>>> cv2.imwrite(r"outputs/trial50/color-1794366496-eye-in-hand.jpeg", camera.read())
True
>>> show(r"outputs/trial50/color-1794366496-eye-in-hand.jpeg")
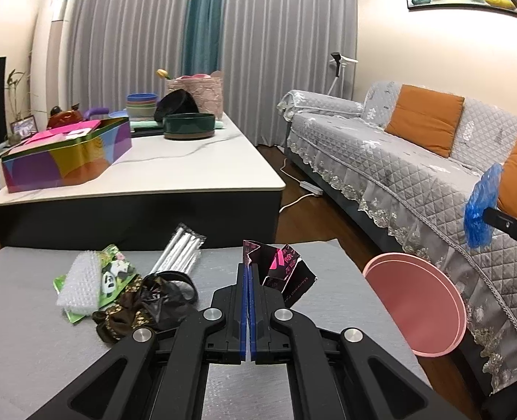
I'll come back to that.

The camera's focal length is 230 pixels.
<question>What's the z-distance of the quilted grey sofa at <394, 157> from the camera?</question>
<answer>67.7cm</answer>
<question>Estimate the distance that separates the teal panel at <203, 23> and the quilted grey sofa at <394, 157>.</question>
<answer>186.1cm</answer>
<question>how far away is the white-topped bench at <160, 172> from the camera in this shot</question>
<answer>32.1cm</answer>
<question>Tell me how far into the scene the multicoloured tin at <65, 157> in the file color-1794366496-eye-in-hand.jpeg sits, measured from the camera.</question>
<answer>24.1cm</answer>
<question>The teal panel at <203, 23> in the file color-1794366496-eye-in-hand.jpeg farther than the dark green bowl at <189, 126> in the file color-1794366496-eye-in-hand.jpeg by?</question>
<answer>89.3cm</answer>
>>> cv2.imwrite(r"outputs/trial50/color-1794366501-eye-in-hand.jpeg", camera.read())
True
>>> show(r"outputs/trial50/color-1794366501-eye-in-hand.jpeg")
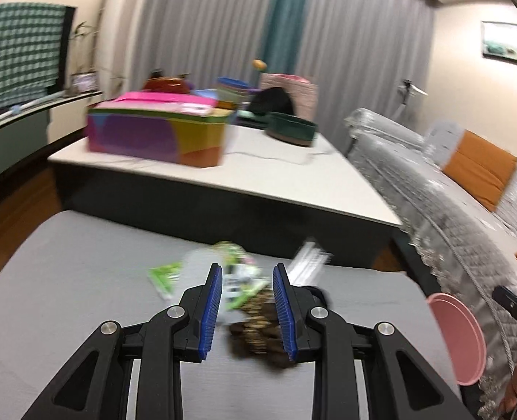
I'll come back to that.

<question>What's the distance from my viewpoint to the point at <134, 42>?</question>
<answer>126.3cm</answer>
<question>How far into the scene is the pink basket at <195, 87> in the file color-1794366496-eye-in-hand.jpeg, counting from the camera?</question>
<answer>68.9cm</answer>
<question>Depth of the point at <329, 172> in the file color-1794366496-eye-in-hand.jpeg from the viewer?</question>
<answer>111.1cm</answer>
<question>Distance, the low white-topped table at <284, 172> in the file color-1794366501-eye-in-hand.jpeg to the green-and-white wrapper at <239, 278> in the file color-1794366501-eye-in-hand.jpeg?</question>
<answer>18.7cm</answer>
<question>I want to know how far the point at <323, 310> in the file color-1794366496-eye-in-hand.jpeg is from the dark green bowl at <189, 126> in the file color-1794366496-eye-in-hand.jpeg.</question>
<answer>49.0cm</answer>
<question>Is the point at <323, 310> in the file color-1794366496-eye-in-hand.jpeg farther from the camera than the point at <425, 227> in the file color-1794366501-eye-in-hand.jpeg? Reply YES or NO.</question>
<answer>NO</answer>
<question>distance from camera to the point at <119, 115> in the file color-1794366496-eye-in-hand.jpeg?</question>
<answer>66.7cm</answer>
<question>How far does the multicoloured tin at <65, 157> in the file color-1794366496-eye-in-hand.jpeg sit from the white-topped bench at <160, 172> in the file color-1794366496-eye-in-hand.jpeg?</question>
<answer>16.5cm</answer>
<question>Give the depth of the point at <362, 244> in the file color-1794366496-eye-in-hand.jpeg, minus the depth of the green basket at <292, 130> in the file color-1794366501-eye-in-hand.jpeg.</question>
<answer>35.7cm</answer>
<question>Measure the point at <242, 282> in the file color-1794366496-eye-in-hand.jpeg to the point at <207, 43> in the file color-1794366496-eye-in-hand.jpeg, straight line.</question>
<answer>211.0cm</answer>
